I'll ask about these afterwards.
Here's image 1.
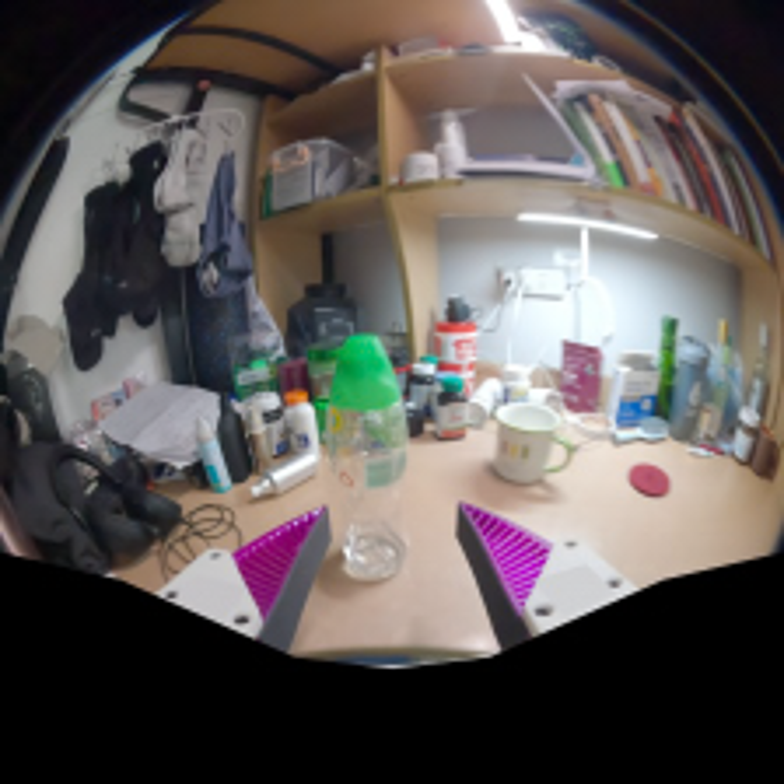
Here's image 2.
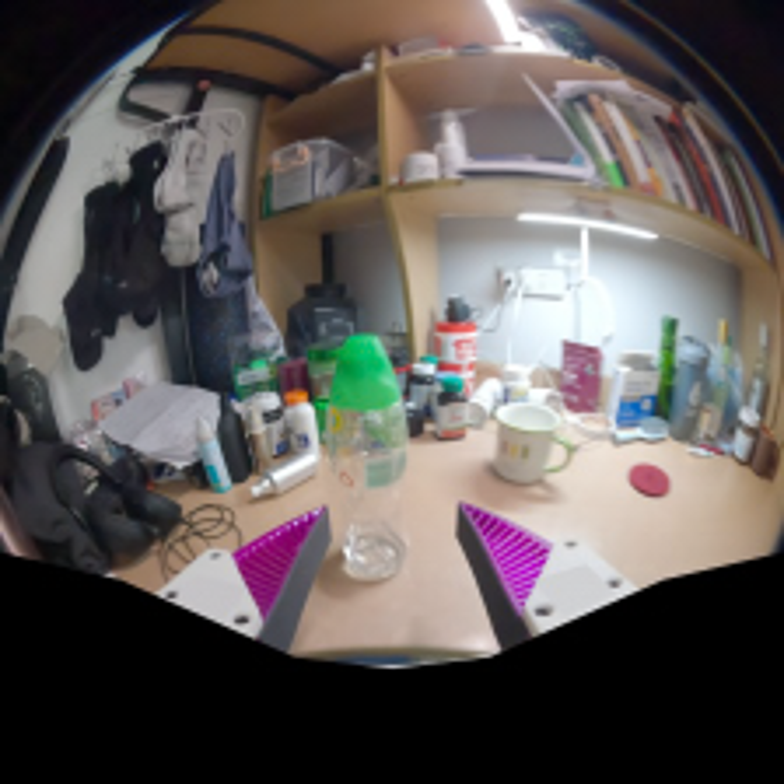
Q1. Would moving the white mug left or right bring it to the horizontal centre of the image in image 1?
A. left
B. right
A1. A

